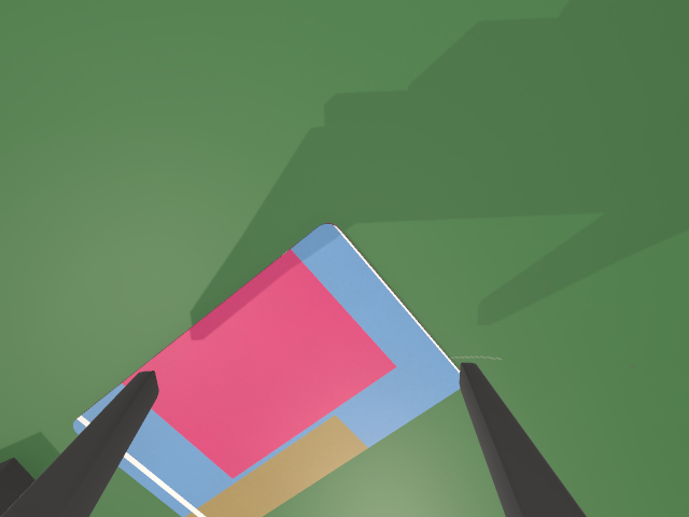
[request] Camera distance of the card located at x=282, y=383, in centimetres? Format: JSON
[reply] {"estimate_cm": 11.5}
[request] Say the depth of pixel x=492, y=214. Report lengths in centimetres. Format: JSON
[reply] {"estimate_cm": 10.2}
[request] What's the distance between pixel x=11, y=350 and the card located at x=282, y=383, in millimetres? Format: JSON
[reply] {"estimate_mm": 65}
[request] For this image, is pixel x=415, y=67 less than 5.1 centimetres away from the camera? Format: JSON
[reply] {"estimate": false}
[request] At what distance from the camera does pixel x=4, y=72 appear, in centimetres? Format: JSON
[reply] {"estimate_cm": 9.1}
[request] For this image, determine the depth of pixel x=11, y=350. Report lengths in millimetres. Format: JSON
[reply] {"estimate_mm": 112}
